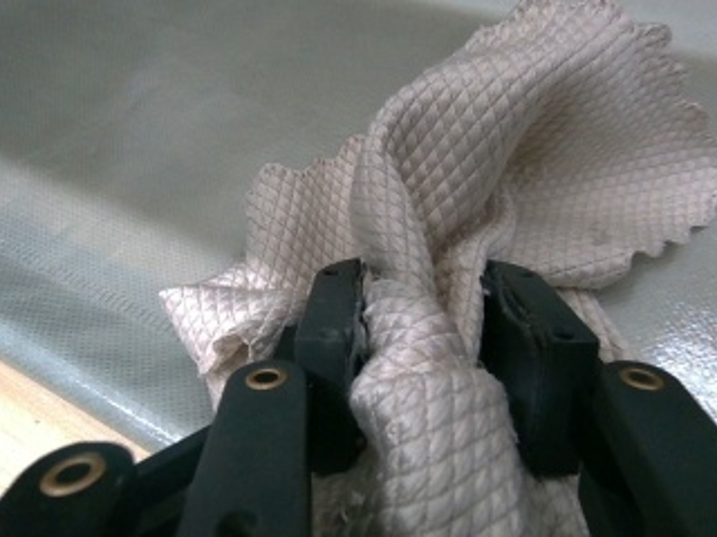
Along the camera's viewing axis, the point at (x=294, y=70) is 18.7 cm out.
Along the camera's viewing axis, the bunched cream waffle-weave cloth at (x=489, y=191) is 9.5 cm out.
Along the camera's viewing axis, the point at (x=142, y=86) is 19.3 cm out.
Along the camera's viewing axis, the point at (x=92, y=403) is 12.2 cm out.
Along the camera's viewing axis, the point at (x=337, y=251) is 11.1 cm out.
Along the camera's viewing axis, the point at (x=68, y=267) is 14.7 cm out.
